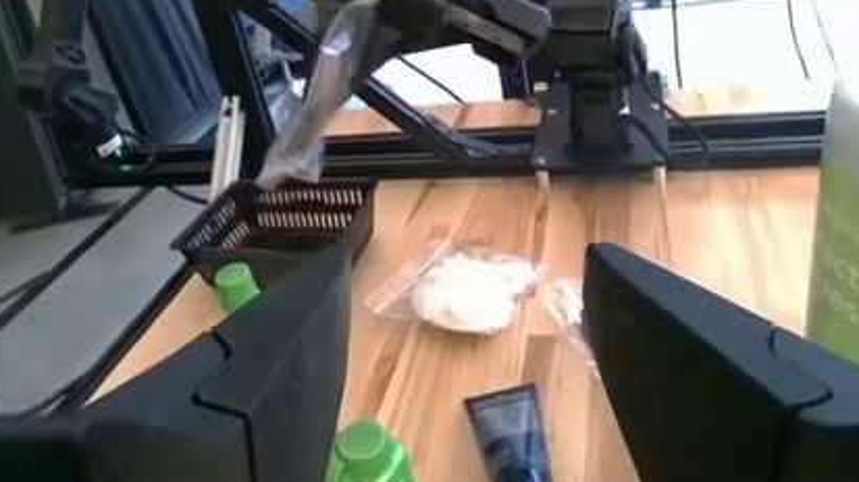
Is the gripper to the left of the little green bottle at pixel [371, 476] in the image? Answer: no
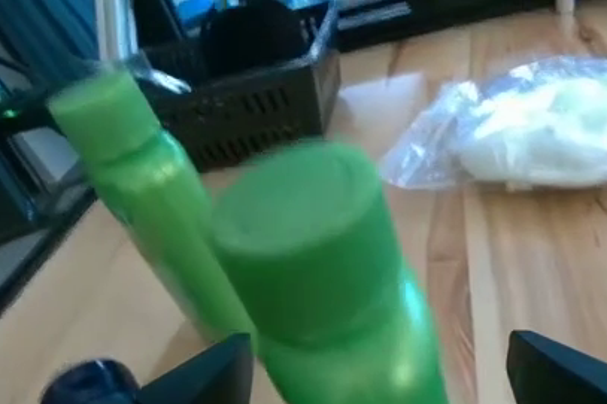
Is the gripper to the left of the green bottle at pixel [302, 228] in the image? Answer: no
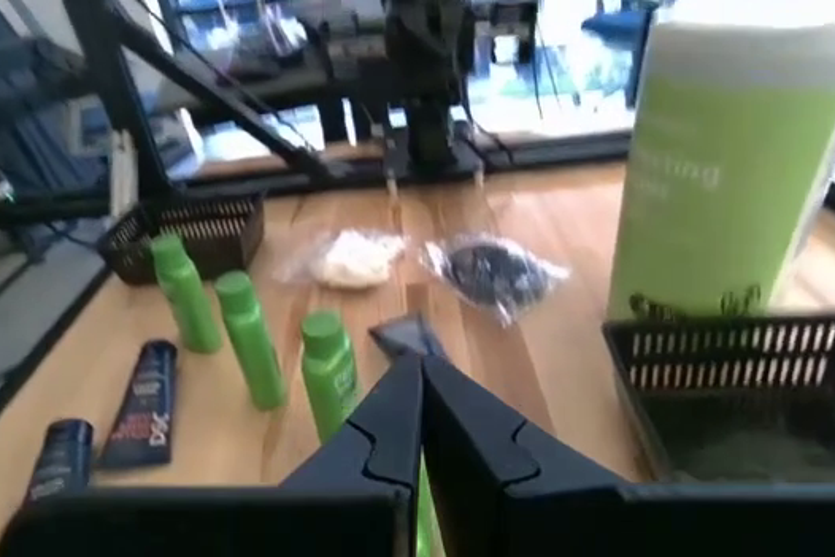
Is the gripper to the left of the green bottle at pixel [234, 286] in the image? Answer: no
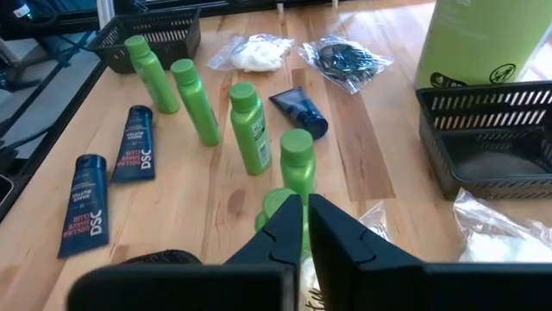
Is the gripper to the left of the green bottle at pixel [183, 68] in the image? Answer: no
